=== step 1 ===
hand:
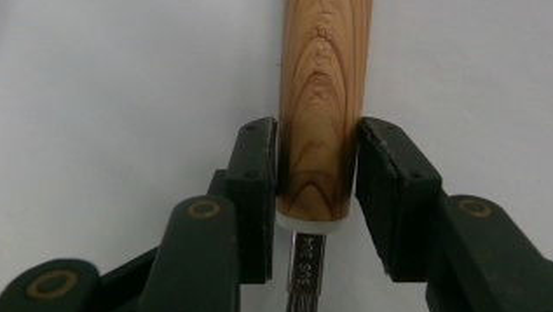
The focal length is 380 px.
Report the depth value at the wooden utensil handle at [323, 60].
About 3.3 in
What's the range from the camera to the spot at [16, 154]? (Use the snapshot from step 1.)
About 4.9 in
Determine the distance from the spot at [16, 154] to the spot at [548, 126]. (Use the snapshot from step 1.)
About 6.7 in
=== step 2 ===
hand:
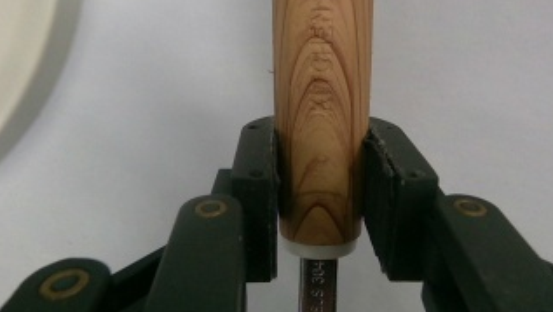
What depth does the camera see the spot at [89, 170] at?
About 5.6 in
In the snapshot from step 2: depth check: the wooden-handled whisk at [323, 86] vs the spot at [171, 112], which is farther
The spot at [171, 112]
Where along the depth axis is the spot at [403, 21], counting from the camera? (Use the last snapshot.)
About 5.1 in
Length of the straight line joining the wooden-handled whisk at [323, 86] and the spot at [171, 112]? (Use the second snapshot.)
About 2.9 in
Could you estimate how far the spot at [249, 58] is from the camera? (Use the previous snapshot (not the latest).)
About 4.5 in
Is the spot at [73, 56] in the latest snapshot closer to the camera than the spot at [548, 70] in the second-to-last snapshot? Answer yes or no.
No
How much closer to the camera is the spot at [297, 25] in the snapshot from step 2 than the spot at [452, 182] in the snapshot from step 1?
1.5 in
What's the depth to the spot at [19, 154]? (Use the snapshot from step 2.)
About 5.7 in
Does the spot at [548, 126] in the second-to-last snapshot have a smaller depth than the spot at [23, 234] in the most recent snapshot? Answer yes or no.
Yes
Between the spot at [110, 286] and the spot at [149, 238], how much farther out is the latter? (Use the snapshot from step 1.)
About 2.6 in
